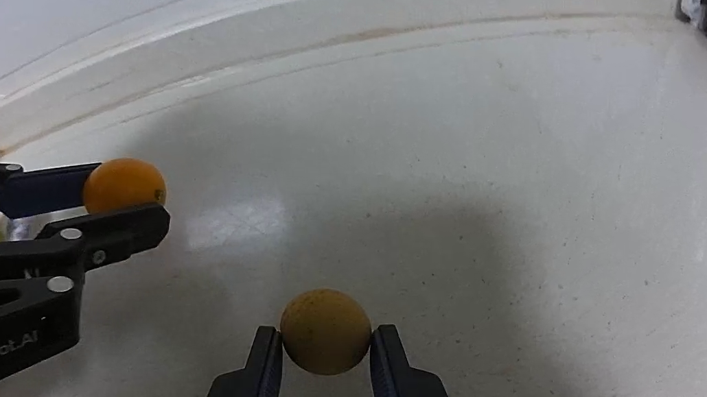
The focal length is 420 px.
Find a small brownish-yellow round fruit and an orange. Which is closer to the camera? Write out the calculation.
Small brownish-yellow round fruit: at (325, 332), depth ≈ 11.0 cm
Orange: at (125, 183), depth ≈ 14.5 cm
Compare the depths: 11.0 < 14.5
Answer: small brownish-yellow round fruit
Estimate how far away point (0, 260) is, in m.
0.086
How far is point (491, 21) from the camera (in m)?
0.295
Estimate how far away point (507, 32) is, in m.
0.285
